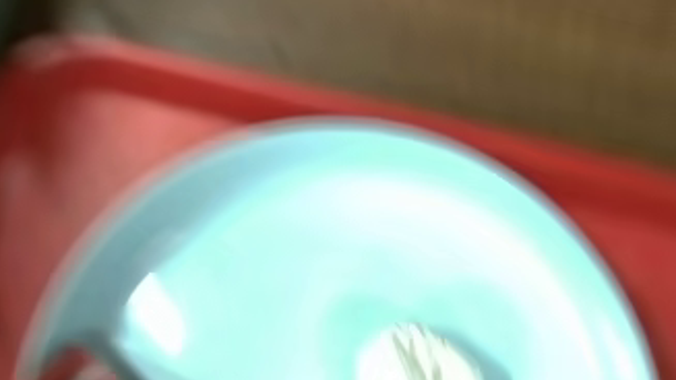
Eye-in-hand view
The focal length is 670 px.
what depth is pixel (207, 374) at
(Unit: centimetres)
21.0
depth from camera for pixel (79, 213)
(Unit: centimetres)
23.4
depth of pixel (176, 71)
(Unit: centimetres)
21.8
